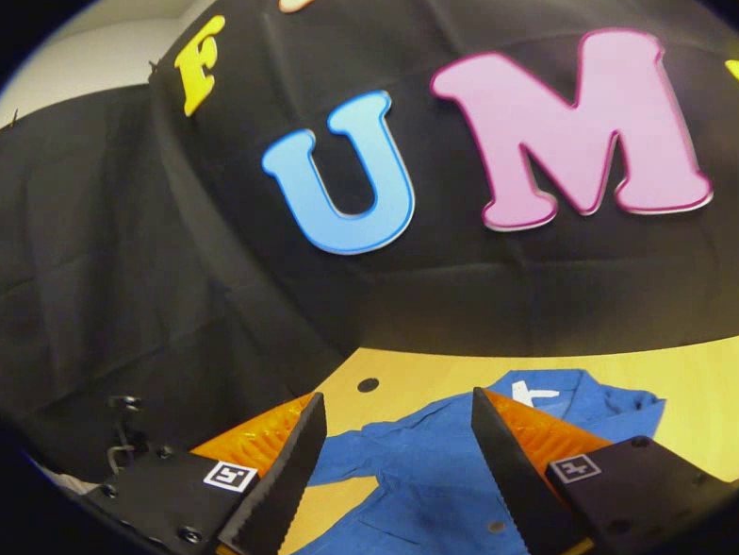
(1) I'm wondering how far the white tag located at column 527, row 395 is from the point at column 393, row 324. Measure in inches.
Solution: 14.3 in
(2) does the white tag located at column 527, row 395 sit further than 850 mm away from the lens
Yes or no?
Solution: no
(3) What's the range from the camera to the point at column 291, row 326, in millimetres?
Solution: 882 mm
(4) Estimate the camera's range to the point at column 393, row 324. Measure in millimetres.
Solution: 716 mm
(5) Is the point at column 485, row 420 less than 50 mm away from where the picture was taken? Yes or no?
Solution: no
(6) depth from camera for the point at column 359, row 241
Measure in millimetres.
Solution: 596 mm
